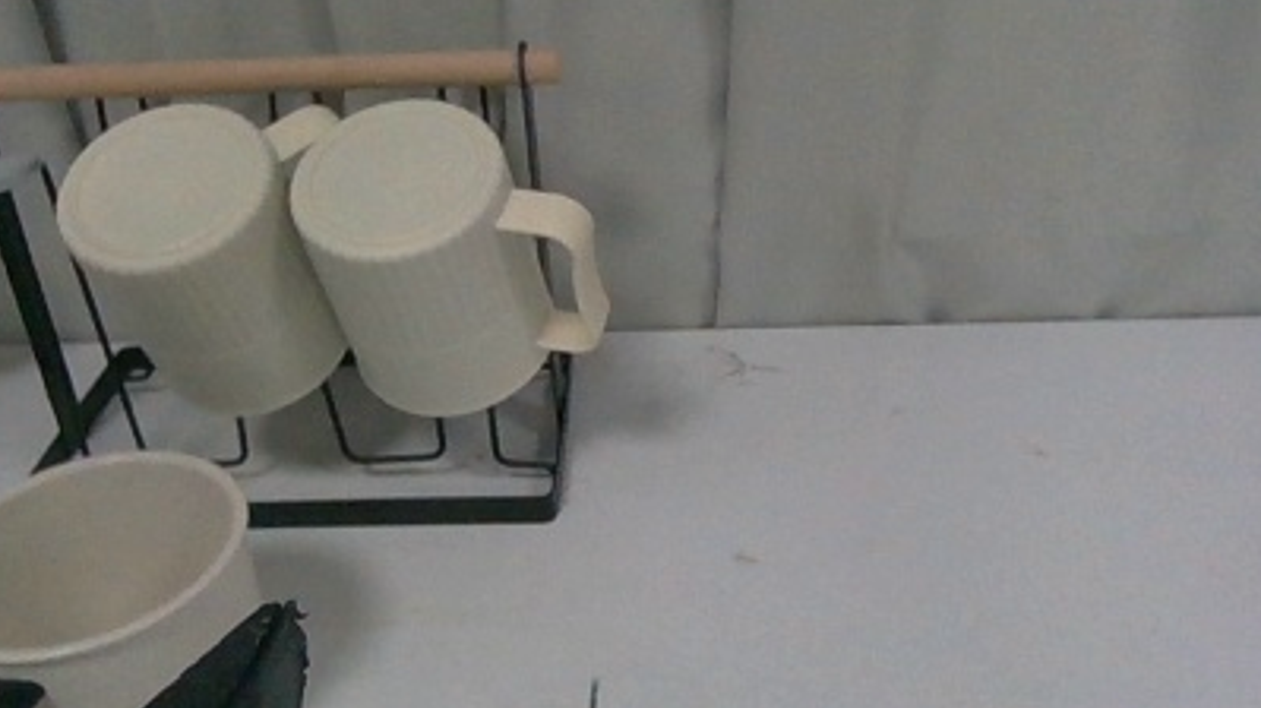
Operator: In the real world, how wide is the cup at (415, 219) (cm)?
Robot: 8.7 centimeters
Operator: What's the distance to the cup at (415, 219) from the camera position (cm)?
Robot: 41.6 centimeters
